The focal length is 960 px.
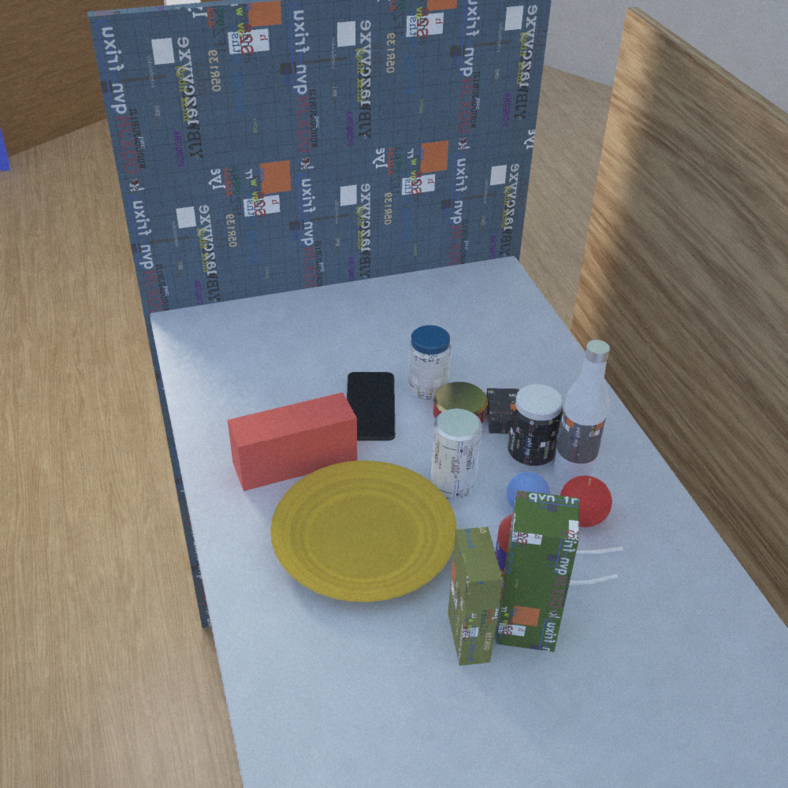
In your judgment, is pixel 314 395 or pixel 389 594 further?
pixel 314 395

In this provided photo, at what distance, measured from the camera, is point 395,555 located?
51.23 inches

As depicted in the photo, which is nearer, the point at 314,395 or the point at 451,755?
the point at 451,755

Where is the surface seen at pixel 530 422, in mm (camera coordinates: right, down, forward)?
(196, 41, 1381)

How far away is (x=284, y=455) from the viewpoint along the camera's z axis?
137.4cm

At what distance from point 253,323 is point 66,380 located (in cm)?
152.7

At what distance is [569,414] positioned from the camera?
53.02 inches

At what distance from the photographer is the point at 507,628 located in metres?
1.177

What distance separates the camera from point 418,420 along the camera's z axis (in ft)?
4.963

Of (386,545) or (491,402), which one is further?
(491,402)

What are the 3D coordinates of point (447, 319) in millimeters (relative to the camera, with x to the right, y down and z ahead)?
(96, -133, 1716)

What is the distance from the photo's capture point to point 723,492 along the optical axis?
1.617m

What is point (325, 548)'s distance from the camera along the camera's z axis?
1.307 m

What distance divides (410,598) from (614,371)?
84.7 cm

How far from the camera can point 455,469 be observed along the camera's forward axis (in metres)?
1.343

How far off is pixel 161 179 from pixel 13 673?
4.241 feet

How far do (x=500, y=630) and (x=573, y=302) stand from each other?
7.667ft

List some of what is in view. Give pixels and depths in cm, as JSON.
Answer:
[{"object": "plate", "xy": [363, 531], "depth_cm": 133.2}, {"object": "jar", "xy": [535, 425], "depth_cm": 138.0}]
